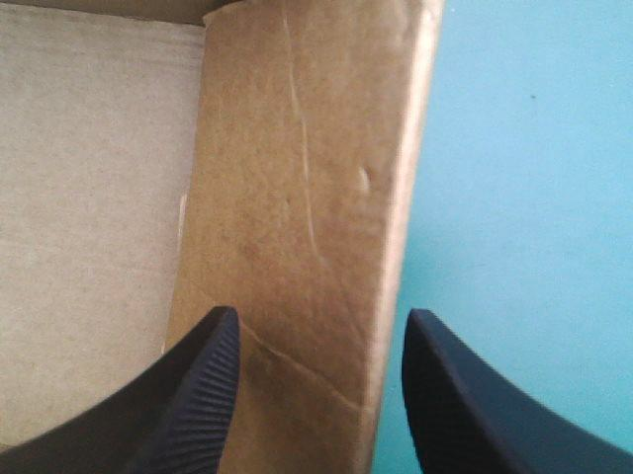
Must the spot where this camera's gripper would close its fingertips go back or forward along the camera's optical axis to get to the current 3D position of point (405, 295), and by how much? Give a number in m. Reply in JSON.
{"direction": "forward", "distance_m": 0.068}

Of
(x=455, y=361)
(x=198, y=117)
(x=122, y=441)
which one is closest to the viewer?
(x=122, y=441)

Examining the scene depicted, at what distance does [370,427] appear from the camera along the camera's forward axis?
0.10m

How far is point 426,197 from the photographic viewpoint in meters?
0.18

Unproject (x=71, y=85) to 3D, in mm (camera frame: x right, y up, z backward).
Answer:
(-91, 48, -184)

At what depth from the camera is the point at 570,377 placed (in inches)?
7.48

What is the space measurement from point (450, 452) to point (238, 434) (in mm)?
70

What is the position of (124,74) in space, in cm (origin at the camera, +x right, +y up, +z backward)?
(-7.1, 5.2, -18.3)

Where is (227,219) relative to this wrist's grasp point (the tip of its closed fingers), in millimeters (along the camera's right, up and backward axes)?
(-28, 30, -28)

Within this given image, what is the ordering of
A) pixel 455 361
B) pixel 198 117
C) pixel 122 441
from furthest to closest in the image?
pixel 198 117 → pixel 455 361 → pixel 122 441

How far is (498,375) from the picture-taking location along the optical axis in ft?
0.29

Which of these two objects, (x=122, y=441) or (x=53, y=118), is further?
(x=53, y=118)

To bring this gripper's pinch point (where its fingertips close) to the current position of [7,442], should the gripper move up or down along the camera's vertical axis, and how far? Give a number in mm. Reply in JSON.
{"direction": "down", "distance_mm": 61}

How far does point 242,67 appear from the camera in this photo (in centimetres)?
14.5

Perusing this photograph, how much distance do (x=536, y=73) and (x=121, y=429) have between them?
0.17 metres

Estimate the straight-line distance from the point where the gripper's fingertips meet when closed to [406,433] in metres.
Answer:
0.10

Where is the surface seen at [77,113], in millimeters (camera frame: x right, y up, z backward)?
(-89, 38, -185)

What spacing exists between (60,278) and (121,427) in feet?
0.47

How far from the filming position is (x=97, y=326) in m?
0.19

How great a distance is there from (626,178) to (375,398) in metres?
0.14

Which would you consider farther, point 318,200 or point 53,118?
point 53,118

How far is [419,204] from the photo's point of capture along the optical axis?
7.30 inches

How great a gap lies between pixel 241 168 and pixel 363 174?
56mm

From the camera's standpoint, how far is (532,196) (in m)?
0.18

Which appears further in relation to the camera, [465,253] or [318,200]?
[465,253]

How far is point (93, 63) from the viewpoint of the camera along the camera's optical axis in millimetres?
183

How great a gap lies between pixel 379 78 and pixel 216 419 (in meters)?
0.08
